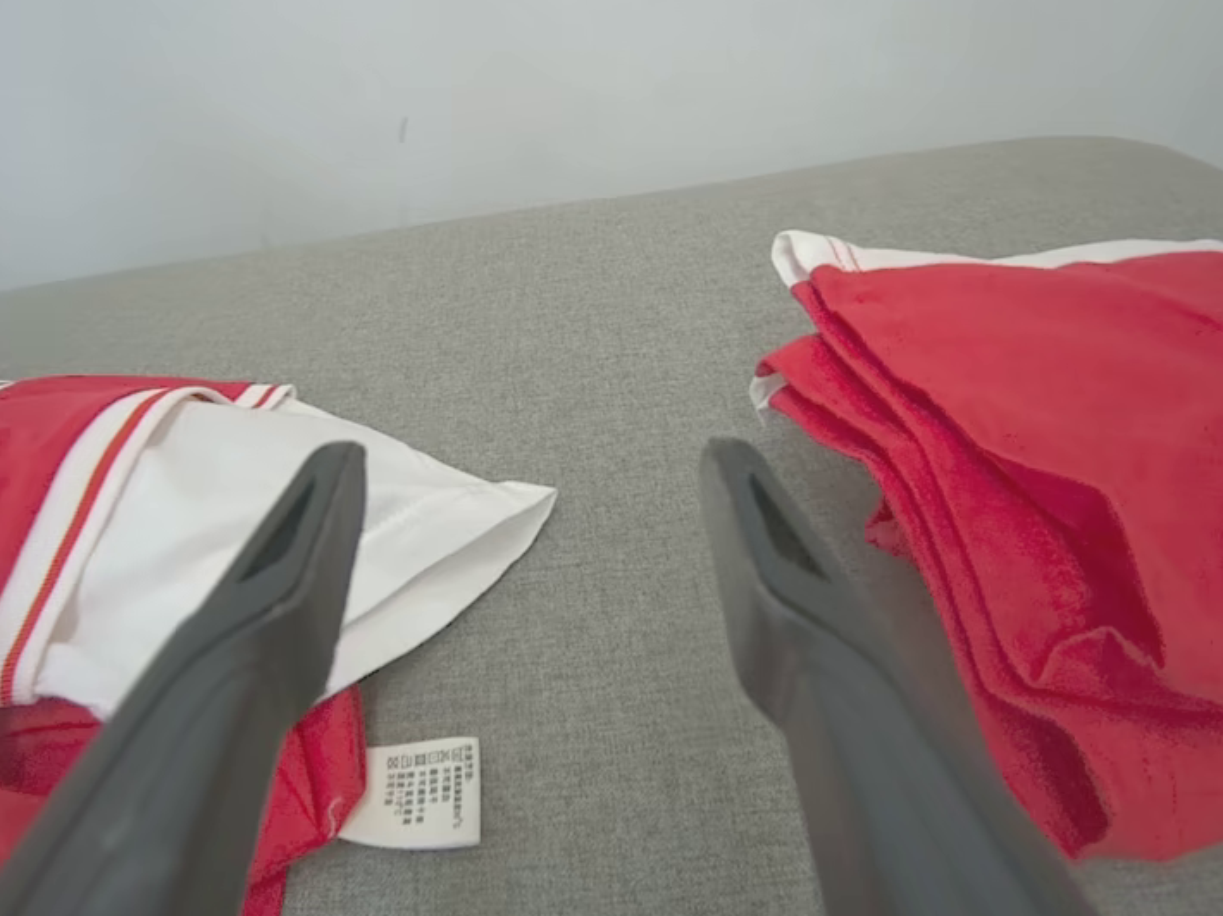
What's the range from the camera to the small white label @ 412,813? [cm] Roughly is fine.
About 18 cm from the camera.
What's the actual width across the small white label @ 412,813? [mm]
About 26 mm, judging by the image.
